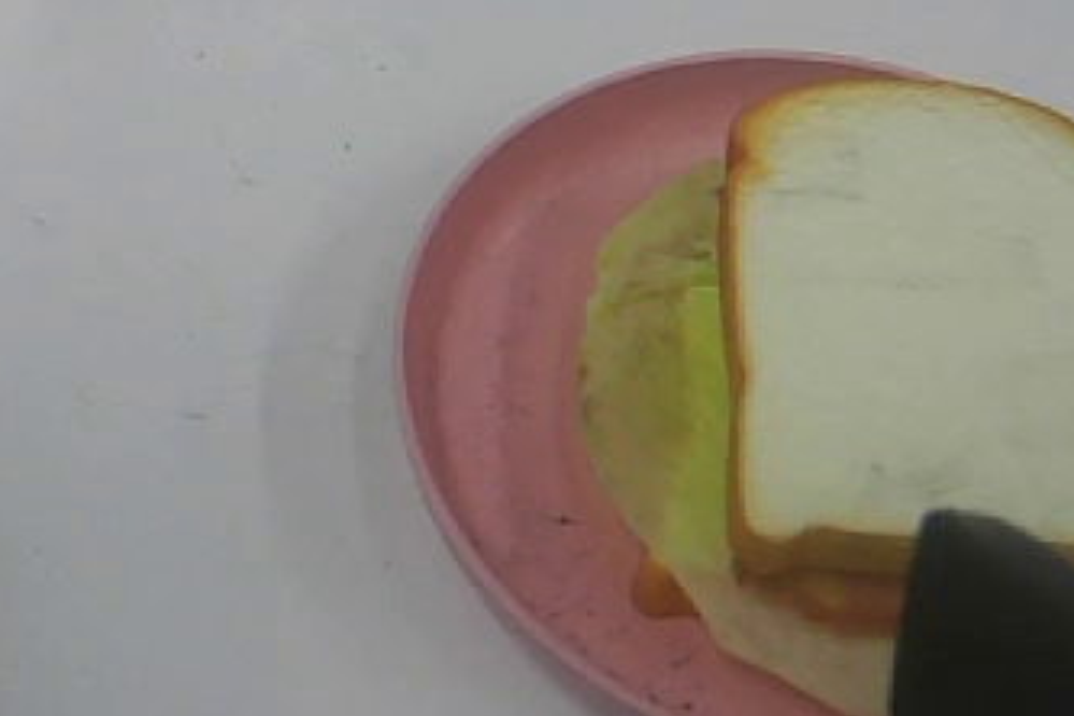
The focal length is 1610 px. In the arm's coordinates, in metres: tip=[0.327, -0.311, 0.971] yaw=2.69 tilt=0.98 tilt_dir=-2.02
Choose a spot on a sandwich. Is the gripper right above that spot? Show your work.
Sandwich: pixel (949, 343)
Spot straight below the gripper: below the picture
Error right in the picture ≈ 0.126 m
Error up in the picture ≈ 0.146 m
Picture right, in the arm's axes = (cos(yaw), sin(yaw)) = (cos(2.69), sin(2.69)) = (-0.900, 0.436)
Picture up, in the arm's axes = (-sin(yaw), cos(yaw)) = (-0.436, -0.900)
Move = error right × picture right + error up × picture up = 0.126 × (-0.900, 0.436) + 0.146 × (-0.436, -0.900) = (-0.177, -0.076) m
Target = tip + move = (0.327, -0.311) + (-0.177, -0.076) = (0.150, -0.387) m
Length of the move = √((-0.177)² + (-0.076)²) = 0.193 m
Lined up (within 0.02 m)? 0.193 ≥ 0.02, so no
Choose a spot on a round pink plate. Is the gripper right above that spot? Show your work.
Round pink plate: pixel (482, 356)
Spot straight below the gripper: below the picture
Error right in the picture ≈ 0.022 m
Error up in the picture ≈ 0.170 m
Picture right, in the arm's axes = (cos(yaw), sin(yaw)) = (cos(2.69), sin(2.69)) = (-0.900, 0.436)
Picture up, in the arm's axes = (-sin(yaw), cos(yaw)) = (-0.436, -0.900)
Move = error right × picture right + error up × picture up = 0.022 × (-0.900, 0.436) + 0.170 × (-0.436, -0.900) = (-0.094, -0.143) m
Target = tip + move = (0.327, -0.311) + (-0.094, -0.143) = (0.233, -0.454) m
Length of the move = √((-0.094)² + (-0.143)²) = 0.171 m
Lined up (within 0.02 m)? 0.171 ≥ 0.02, so no
